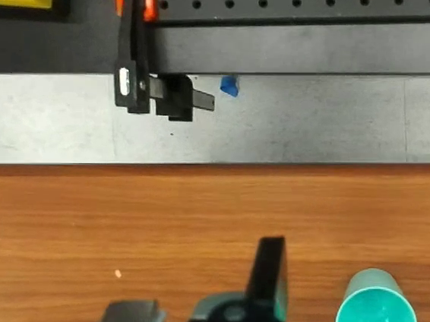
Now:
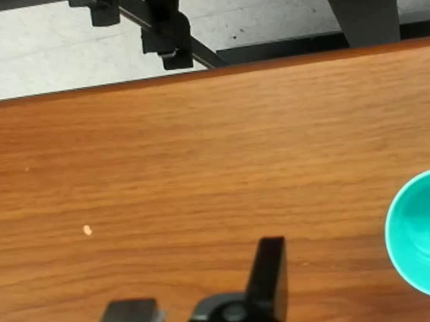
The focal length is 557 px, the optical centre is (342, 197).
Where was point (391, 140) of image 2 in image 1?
[345, 236]
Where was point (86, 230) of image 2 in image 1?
[117, 274]
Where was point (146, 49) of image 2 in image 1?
[158, 114]
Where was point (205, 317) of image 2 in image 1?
on the gripper
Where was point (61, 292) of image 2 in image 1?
[93, 315]
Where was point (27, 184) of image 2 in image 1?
[73, 235]
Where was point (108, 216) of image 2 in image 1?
[134, 266]
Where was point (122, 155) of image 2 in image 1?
[149, 223]
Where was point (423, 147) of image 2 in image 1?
[366, 244]
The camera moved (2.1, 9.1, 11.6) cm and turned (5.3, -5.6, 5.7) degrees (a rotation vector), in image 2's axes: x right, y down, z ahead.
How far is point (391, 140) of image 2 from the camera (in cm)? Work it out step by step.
Same point in image 1: (345, 236)
Lens distortion: small
With the camera's turn undone = (345, 236) rotated by (-5.3, 5.6, -5.7) degrees = (406, 285)
Disparity in y = 285 - 140 = 145 px
Pixels from centre = 285 - 197 = 88 px
Depth = (focal length × move down - pixels from centre × move ahead) / disparity = (557 × 9.1 - 88 × 11.6) / 145 = (5068.7 - 1020.8) / 145 = 4047.9 / 145 = 27.9 cm
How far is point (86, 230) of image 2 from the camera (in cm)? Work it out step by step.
Same point in image 1: (117, 274)
Lens distortion: small
With the camera's turn undone = (117, 274) rotated by (-5.3, 5.6, -5.7) degrees = (186, 343)
Disparity in y = 343 - 230 = 113 px
Pixels from centre = 343 - 197 = 146 px
Depth = (focal length × move down - pixels from centre × move ahead) / disparity = (557 × 9.1 - 146 × 11.6) / 113 = (5068.7 - 1693.6) / 113 = 3375.1 / 113 = 29.9 cm
